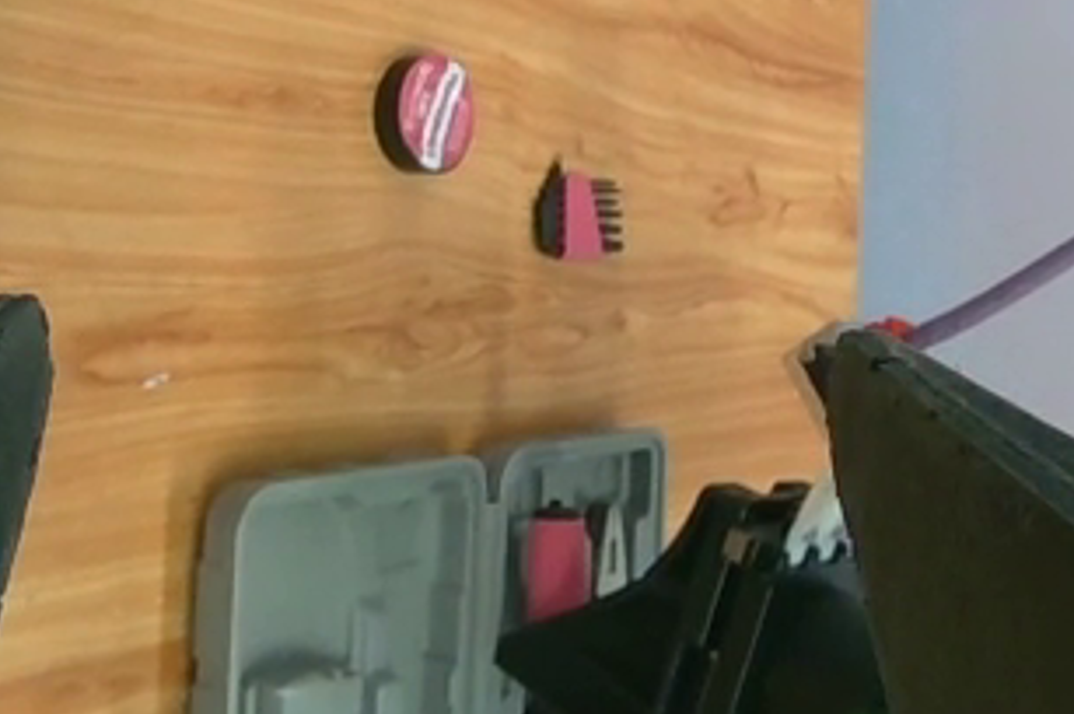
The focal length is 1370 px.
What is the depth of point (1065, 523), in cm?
9.1
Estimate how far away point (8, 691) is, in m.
0.369
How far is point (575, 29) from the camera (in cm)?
58.1
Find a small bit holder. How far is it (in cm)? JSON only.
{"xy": [582, 218], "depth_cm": 57.4}
